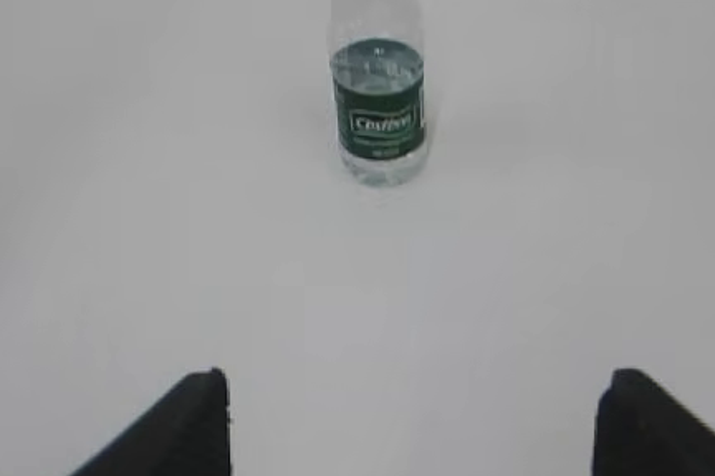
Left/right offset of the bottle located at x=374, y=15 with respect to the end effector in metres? Approximately 0.011 metres to the left.
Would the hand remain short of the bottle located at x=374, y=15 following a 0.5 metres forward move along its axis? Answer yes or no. no
